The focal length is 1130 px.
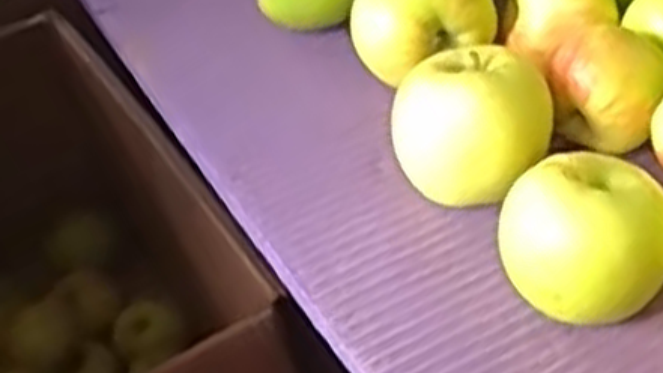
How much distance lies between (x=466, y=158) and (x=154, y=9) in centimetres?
25.3

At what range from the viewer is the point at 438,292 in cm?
45.5

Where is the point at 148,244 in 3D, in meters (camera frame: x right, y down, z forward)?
(-0.150, 0.047, 0.966)

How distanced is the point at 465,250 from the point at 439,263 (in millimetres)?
14

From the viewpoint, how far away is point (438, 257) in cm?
46.9

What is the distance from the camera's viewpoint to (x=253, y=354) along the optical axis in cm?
68.7

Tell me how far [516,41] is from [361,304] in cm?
15.6

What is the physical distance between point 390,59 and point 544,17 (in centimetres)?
7.7

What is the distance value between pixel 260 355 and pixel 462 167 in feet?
0.900

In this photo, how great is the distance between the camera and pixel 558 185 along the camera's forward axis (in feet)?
1.346

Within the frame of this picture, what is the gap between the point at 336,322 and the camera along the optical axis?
452mm

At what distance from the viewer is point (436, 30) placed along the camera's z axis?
20.45 inches

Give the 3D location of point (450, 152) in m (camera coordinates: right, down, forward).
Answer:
(0.048, -0.014, 0.453)

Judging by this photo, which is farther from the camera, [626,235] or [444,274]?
[444,274]

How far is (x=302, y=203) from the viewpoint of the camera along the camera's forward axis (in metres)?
0.514

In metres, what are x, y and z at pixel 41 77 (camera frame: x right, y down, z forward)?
(-0.237, -0.091, 0.962)

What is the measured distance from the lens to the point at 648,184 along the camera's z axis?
0.418m

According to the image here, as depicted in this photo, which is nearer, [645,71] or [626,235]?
[626,235]

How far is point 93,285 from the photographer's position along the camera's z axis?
99.5cm

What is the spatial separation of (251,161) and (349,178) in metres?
0.051
